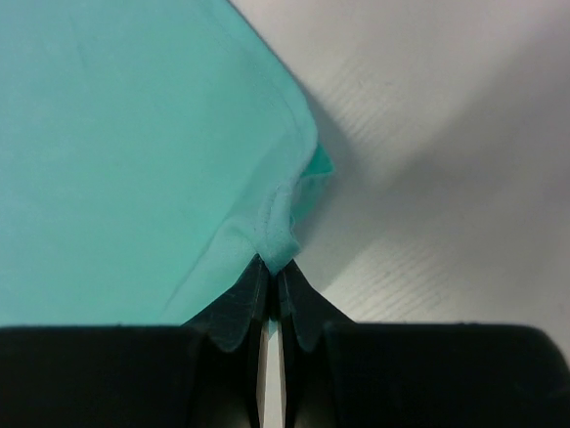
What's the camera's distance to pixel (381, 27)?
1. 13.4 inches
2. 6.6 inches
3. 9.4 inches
2
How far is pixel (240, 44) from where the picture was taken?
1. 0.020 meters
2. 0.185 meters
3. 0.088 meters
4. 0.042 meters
2
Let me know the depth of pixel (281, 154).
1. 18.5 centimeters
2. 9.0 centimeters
1
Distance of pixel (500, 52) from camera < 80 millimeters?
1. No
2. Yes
1
